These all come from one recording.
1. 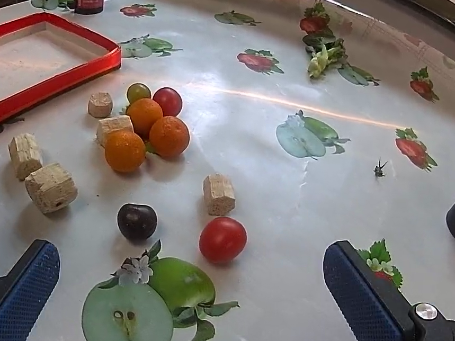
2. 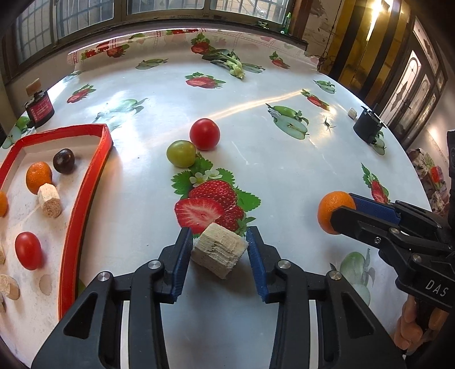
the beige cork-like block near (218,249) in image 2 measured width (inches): 1.1
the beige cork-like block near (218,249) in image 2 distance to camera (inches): 4.0
